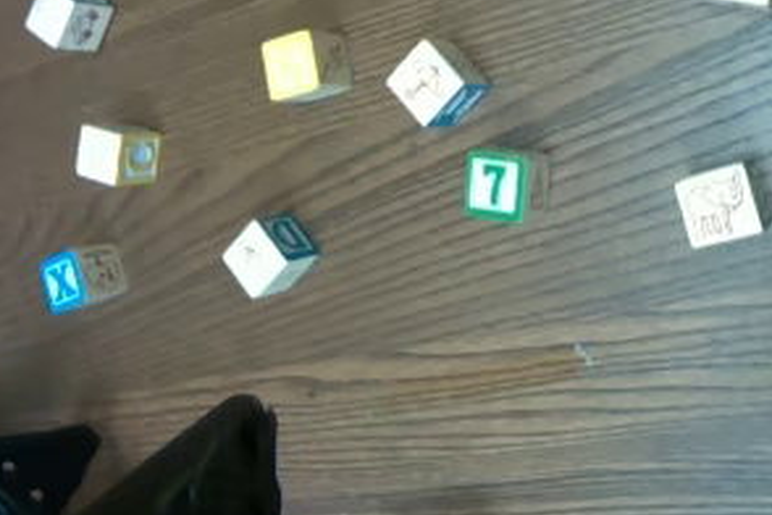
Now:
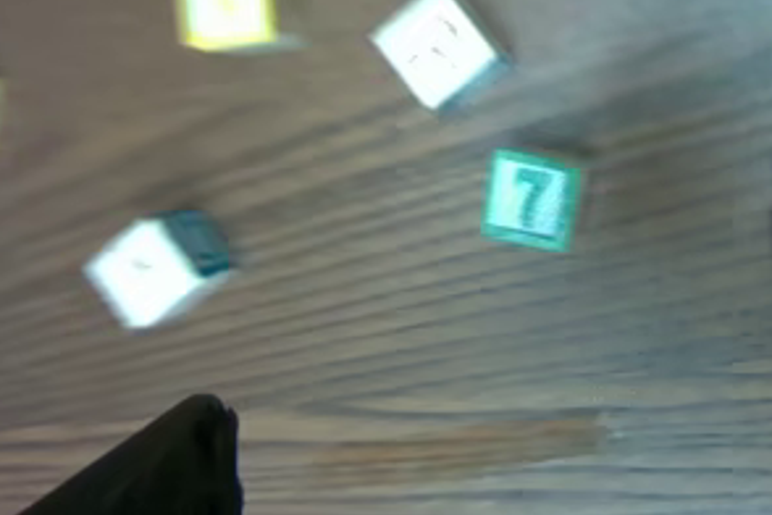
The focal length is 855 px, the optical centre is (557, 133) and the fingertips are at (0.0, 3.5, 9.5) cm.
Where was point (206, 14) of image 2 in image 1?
[278, 76]
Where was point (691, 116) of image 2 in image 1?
[620, 115]
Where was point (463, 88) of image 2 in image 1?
[452, 110]
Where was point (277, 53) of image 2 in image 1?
[334, 97]
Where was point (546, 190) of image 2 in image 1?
[504, 177]
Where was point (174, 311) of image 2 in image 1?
[278, 288]
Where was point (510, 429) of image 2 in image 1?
[513, 363]
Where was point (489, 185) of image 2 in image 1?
[468, 177]
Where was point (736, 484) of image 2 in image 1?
[680, 399]
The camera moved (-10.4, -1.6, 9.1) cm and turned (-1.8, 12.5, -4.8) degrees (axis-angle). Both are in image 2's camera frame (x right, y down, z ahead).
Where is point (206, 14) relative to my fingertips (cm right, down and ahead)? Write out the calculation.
Same point in image 1: (278, 76)
Lens distortion: small
With the camera's turn undone = (278, 76) rotated by (1.8, -12.5, 4.8) degrees = (59, 8)
Disparity in x = 59 - 206 = -147 px
Pixels from centre = 59 - 557 = -498 px
Depth = (focal length * move right - pixels from centre * move ahead) / disparity = (855 * (-10.4) - (-498) * 9.1) / (-147) = (-8892 - (-4531.8)) / (-147) = -4360.2 / (-147) = 29.7 cm
Right of the camera = (x - centre x) * depth / focal length = (206 - 557) * 29.7 / 855 = -12.2 cm
Down from the camera = (y - centre y) * depth / focal length = (14 - 133) * 29.7 / 855 = -4.1 cm
From the fingertips = (right, down, depth) - fingertips = (-12.2, -4.1, 29.7) - (0.0, 3.5, 9.5) = (-12.2, -7.6, 20.2) cm
If I closed now, would that point be between the fingertips? no
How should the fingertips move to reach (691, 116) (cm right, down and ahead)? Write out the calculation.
Same point in image 1: (620, 115)
Lens distortion: small
With the camera's turn undone = (620, 115) rotated by (1.8, -12.5, 4.8) degrees = (435, 85)
Disparity in x = 435 - 691 = -256 px
Pixels from centre = 435 - 557 = -122 px
Depth = (focal length * move right - pixels from centre * move ahead) / disparity = (855 * (-10.4) - (-122) * 9.1) / (-256) = (-8892 - (-1110.2)) / (-256) = -7781.8 / (-256) = 30.4 cm
Right of the camera = (x - centre x) * depth / focal length = (691 - 557) * 30.4 / 855 = 4.8 cm
Down from the camera = (y - centre y) * depth / focal length = (116 - 133) * 30.4 / 855 = -0.6 cm
From the fingertips = (right, down, depth) - fingertips = (4.8, -0.6, 30.4) - (0.0, 3.5, 9.5) = (4.8, -4.1, 20.9) cm
If I closed now, would that point be between the fingertips? no
